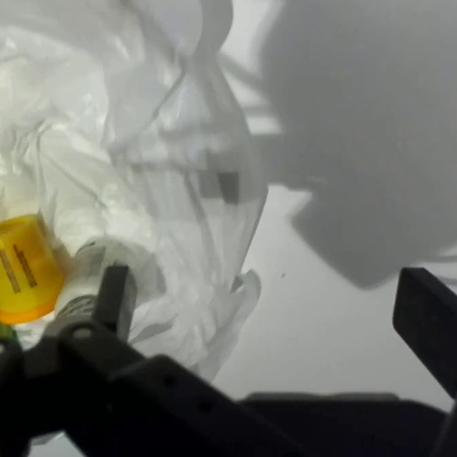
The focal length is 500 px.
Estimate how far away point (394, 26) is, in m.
0.266
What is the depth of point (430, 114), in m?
0.288
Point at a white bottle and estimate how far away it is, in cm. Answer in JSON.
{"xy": [103, 254], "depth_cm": 33.0}
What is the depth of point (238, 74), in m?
0.281
